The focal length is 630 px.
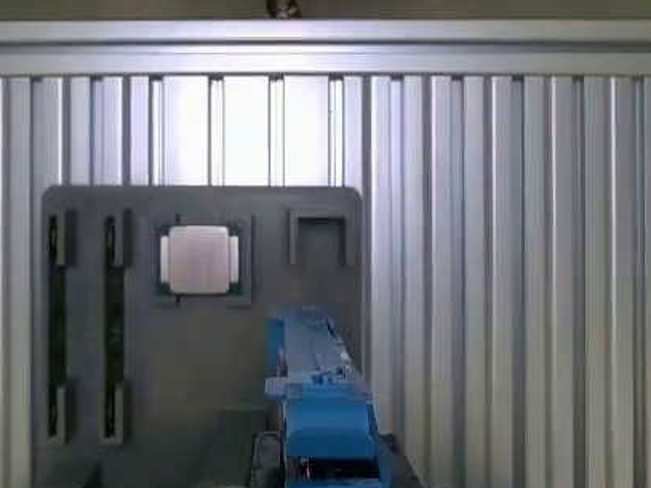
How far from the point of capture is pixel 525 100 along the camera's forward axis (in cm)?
42.0

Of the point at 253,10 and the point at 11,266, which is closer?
the point at 11,266

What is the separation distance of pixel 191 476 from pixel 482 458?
0.189 meters

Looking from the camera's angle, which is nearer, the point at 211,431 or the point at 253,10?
the point at 211,431

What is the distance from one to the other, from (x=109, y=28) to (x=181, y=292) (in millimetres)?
179

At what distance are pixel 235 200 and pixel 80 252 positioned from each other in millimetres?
105

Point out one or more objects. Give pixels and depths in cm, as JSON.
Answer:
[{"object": "tray", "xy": [199, 344], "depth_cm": 40.3}]

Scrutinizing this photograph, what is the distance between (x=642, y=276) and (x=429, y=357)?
0.151 meters

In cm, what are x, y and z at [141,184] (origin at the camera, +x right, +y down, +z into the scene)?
(-12.0, -3.9, 40.1)

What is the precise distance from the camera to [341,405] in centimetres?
13.3

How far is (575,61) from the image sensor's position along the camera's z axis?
0.421m

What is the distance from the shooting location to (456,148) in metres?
0.419

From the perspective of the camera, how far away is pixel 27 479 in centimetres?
40.3

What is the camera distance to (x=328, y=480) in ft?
0.404

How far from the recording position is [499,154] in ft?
1.376

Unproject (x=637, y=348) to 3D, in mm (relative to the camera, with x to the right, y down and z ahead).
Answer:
(205, 68, 436)

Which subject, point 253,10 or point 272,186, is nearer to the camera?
point 272,186

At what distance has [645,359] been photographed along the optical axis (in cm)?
43.3
